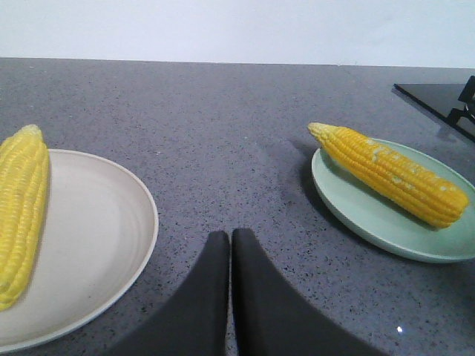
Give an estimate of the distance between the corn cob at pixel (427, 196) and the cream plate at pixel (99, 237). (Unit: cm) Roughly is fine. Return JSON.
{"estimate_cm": 31}
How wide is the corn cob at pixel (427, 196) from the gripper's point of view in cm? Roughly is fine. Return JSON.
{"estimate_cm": 5}
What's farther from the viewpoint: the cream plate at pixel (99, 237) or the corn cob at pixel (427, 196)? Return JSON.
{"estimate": "corn cob"}
